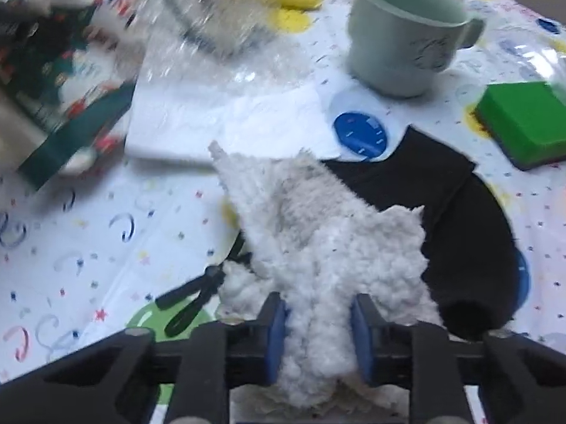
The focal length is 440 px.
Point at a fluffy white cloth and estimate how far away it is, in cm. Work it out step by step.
Position in the image: (322, 247)
Opposite edges: (226, 277), (426, 266)
Size in pixels = √((426 - 226)² + (277 - 266)²) = 200 px
Real size ≈ 7.3 cm
Distance from the camera = focal length · real size / size in pixels = 440 · 7.3 / 200 = 16.1 cm
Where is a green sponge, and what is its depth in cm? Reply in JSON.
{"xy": [534, 128], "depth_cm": 29.4}
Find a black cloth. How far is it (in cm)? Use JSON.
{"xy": [471, 276], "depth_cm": 20.9}
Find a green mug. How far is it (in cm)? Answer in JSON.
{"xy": [410, 27], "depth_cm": 26.7}
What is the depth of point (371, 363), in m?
0.10
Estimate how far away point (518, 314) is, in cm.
22.2
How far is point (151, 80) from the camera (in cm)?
24.6
